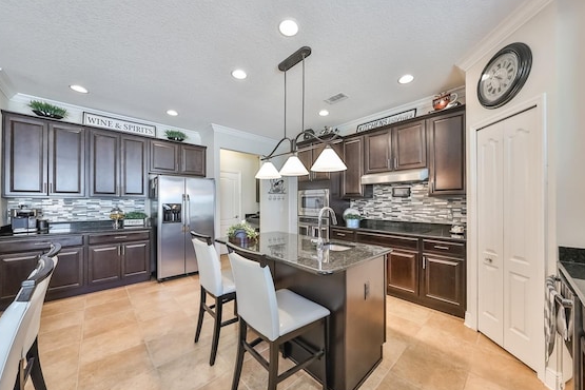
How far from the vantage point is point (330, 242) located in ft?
7.07

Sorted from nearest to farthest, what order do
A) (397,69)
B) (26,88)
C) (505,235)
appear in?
(505,235), (397,69), (26,88)

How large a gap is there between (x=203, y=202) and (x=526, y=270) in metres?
4.19

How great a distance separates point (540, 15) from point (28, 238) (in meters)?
5.50

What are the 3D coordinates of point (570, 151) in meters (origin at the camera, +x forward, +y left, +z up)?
(1.52, -1.88, 0.29)

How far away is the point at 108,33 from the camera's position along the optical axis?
2003 mm

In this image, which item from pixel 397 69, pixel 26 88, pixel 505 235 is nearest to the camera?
pixel 505 235

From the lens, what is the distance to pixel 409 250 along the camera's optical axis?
2.84 m

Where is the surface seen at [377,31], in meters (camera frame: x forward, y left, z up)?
(1.95, -0.73, 1.38)

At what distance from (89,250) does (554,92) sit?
517 centimetres

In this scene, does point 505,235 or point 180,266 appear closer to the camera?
point 505,235

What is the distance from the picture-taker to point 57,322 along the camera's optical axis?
250cm

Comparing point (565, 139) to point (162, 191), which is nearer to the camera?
point (565, 139)

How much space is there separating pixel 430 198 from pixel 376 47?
2.14m

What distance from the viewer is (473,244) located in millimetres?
2232

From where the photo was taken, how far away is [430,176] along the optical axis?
2.89 meters

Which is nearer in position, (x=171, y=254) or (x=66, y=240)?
(x=66, y=240)

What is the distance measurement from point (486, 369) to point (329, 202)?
2.74m

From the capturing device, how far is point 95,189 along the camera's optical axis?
3541mm

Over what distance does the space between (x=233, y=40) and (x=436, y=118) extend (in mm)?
2474

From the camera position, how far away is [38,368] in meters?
1.45

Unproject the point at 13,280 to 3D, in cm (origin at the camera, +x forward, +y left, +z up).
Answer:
(276, 330, -103)

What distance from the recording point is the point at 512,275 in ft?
6.09
